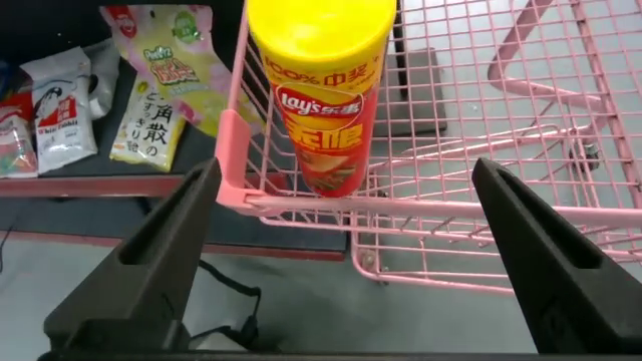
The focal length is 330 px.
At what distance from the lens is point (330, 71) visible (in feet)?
0.491

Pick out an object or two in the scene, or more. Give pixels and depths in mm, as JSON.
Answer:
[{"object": "cart", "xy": [420, 208], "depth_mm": 203}]

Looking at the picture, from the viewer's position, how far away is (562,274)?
7.6 centimetres

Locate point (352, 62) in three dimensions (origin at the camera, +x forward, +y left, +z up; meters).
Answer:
(0.146, -0.015, 0.053)

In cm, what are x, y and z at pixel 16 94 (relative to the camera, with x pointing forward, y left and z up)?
(64.7, 58.9, 17.1)

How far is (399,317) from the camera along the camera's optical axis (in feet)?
2.715

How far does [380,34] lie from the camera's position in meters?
0.142

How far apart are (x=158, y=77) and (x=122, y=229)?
2.542 ft

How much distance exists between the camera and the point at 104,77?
633 mm

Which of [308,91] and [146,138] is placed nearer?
[308,91]

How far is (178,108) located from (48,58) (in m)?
0.358

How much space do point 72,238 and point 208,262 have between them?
0.499 m

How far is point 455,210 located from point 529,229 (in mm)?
104

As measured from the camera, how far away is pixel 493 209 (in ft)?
0.363

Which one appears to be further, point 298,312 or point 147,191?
point 298,312

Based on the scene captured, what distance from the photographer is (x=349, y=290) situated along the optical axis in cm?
88.1

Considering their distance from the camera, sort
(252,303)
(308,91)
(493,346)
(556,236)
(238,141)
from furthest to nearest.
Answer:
(252,303)
(493,346)
(238,141)
(308,91)
(556,236)

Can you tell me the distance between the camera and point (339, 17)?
0.468 feet
